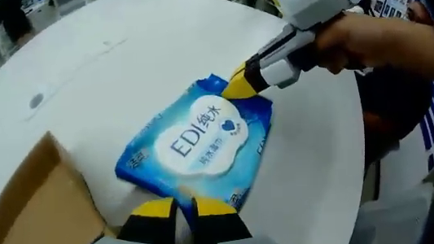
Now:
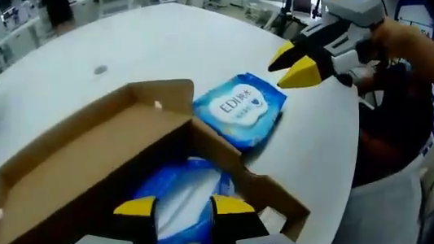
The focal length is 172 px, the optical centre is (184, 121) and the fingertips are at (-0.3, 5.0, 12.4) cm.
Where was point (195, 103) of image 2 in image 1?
[129, 148]
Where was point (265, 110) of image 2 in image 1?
[245, 137]
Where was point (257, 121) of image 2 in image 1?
[234, 161]
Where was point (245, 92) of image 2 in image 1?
[211, 110]
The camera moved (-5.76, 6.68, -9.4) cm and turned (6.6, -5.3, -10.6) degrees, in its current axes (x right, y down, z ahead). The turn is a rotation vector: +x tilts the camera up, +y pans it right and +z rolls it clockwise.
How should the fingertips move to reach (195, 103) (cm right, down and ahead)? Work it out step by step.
In image 1: (129, 148)
Lens distortion: small
Without the rotation = (129, 148) rotated by (-6.6, 5.3, 10.6) degrees = (139, 158)
Parallax in x = 139 - 195 = -56 px
Pixels from centre = 139 - 184 = -45 px
Depth = (focal length * move right - pixels from centre * move ahead) / parallax = (172 * (-5.76) - (-45) * (-9.4)) / (-56) = (-990.72 - 423) / (-56) = -1413.72 / (-56) = 25.2 cm
Right of the camera = (x - centre x) * depth / focal length = (195 - 184) * 25.2 / 172 = 1.6 cm
Down from the camera = (y - centre y) * depth / focal length = (103 - 121) * 25.2 / 172 = -2.6 cm
From the fingertips = (right, down, depth) - fingertips = (1.6, -2.6, 25.2) - (-0.3, 5.0, 12.4) = (1.9, -7.6, 12.8) cm
Between the fingers? no
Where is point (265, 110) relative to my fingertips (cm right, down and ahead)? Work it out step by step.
In image 1: (245, 137)
Lens distortion: small
Without the rotation = (245, 137) rotated by (-6.6, 5.3, 10.6) degrees = (259, 171)
Parallax in y = 171 - 110 = 61 px
Pixels from centre = 171 - 121 = 50 px
Depth = (focal length * move down - pixels from centre * move ahead) / parallax = (172 * 6.68 - 50 * (-9.4)) / 61 = (1148.96 - (-470)) / 61 = 1618.96 / 61 = 26.5 cm
Right of the camera ≈ 13.5 cm
Down from the camera ≈ -1.9 cm
From the fingertips = (right, down, depth) - fingertips = (13.5, -1.9, 26.5) - (-0.3, 5.0, 12.4) = (13.8, -6.9, 14.1) cm
Between the fingers? no
